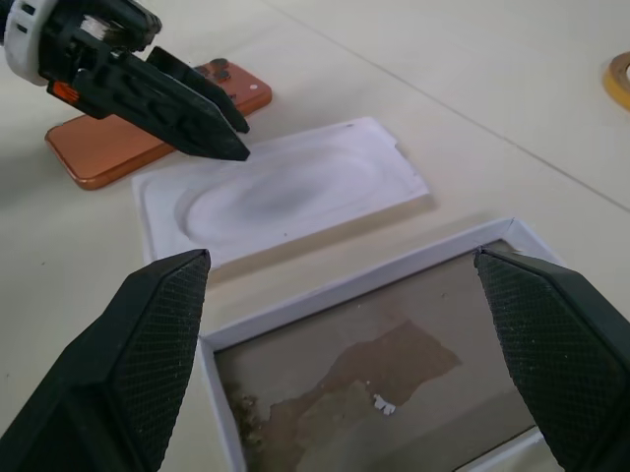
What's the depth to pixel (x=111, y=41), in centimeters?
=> about 18.3 cm
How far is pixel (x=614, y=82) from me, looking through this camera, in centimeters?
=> about 30.9 cm
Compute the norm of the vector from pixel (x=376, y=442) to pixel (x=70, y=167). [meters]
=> about 0.252 m
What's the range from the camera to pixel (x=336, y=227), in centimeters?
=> about 23.4 cm
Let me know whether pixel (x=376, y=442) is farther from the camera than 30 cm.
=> nope
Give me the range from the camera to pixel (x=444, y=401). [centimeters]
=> about 16.8 cm
